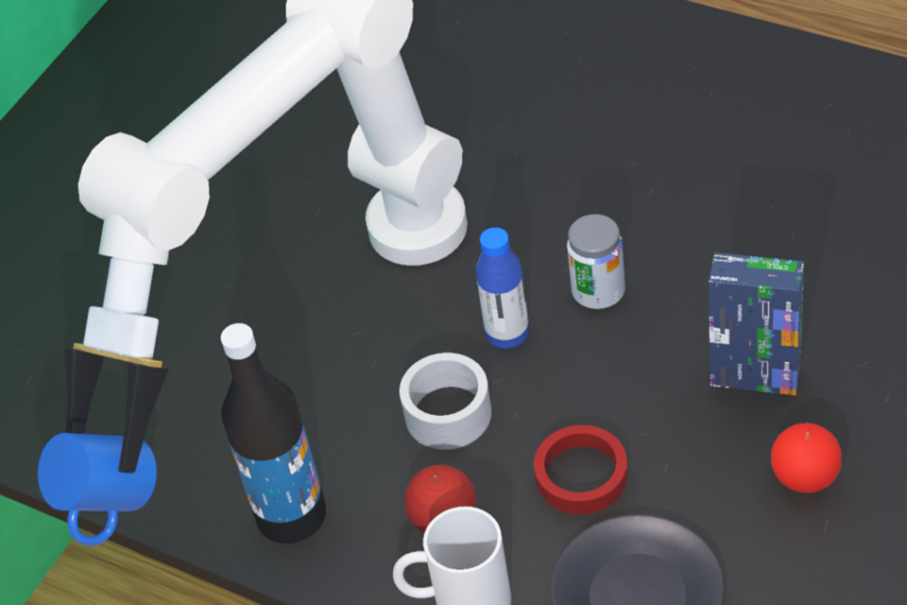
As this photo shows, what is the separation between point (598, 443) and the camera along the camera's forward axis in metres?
2.119

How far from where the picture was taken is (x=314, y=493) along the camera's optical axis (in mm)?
2063

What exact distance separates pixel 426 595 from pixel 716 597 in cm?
28.9

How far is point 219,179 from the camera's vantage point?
2.452 m

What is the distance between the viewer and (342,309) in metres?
2.294

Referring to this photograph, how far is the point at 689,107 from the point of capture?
244.3 centimetres

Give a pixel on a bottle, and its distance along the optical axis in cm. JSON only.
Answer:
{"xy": [269, 444], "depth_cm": 196.2}

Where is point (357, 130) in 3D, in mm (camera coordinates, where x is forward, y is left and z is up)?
(2250, 108, 194)

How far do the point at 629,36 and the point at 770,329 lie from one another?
1.981ft

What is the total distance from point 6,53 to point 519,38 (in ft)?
2.149

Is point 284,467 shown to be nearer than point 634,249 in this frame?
Yes

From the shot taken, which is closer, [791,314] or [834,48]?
[791,314]

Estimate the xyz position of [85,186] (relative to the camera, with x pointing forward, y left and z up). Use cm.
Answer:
(200.2, 37.0, 11.6)

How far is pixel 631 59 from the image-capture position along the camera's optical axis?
8.233ft

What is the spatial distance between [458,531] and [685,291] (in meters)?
0.441

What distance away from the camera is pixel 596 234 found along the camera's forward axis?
2189mm

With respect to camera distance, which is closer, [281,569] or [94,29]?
[281,569]

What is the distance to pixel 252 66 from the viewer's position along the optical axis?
2.013 meters
